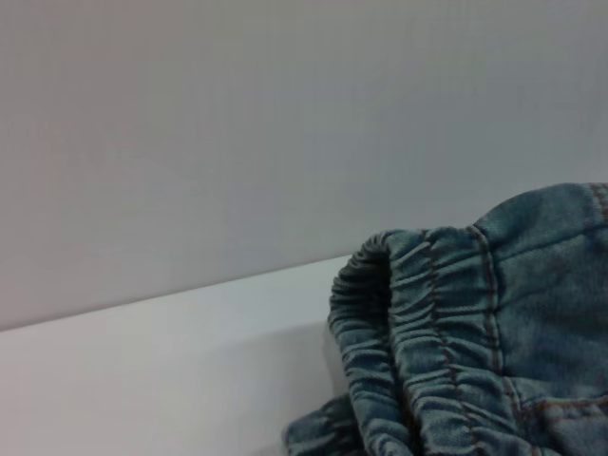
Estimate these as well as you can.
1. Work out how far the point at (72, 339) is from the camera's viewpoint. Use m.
approximately 0.278 m
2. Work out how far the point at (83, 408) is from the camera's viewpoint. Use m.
approximately 0.247 m
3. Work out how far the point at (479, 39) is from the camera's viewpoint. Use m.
approximately 0.250 m
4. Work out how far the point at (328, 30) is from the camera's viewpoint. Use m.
approximately 0.231 m
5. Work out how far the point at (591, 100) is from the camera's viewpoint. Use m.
approximately 0.284 m
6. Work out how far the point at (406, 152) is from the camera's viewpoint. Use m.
approximately 0.275 m
